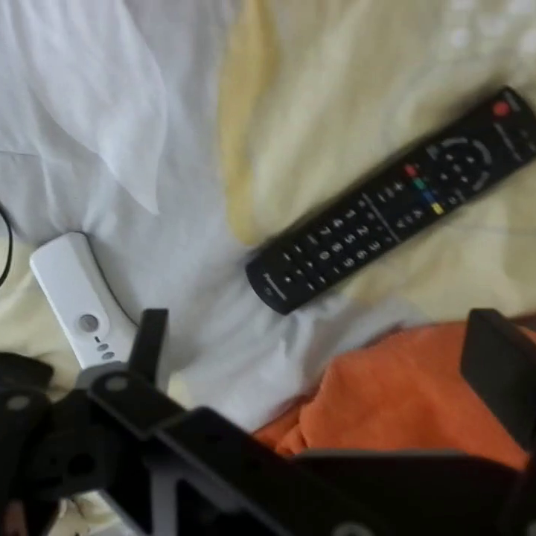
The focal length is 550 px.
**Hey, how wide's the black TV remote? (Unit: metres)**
Looks like 0.051 m.

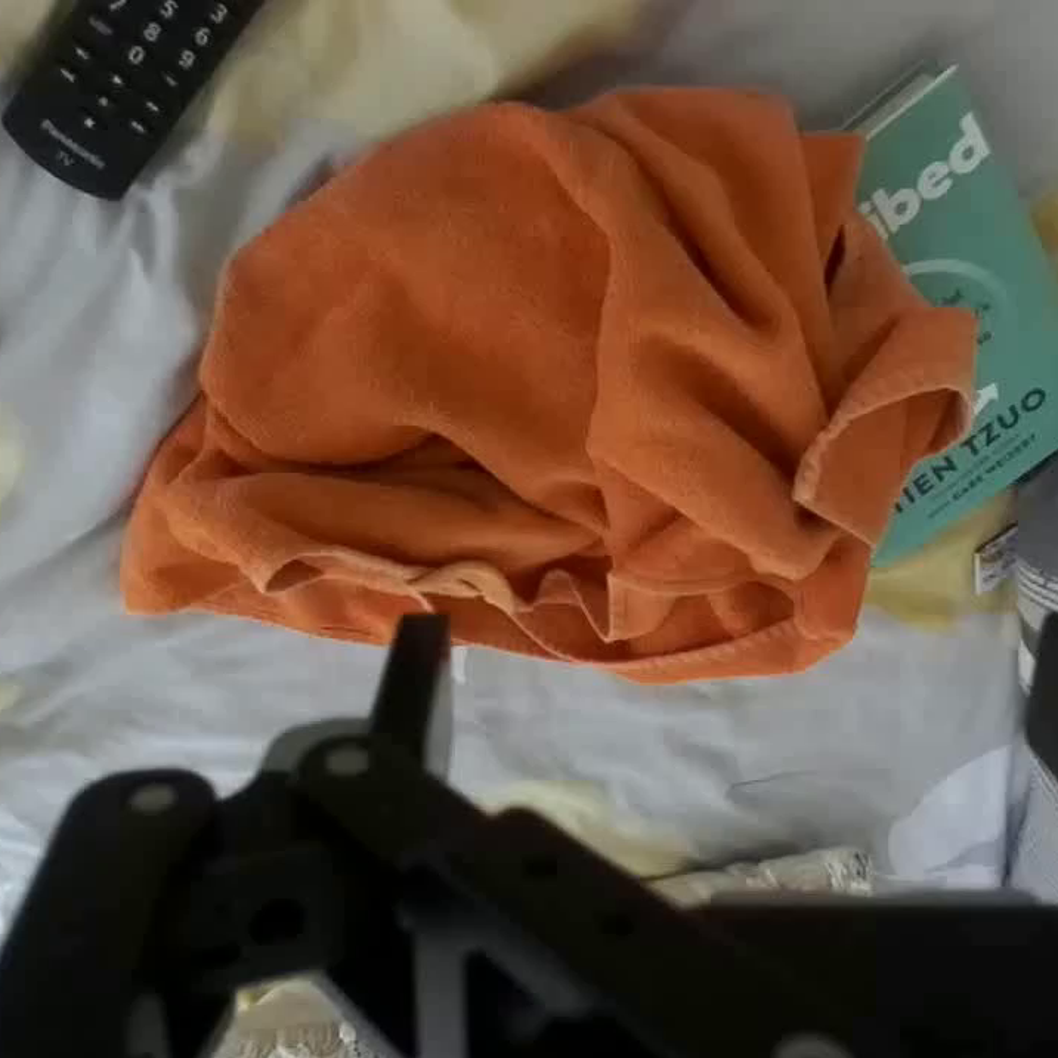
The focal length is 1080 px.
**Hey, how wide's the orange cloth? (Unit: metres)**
Looks like 0.313 m.

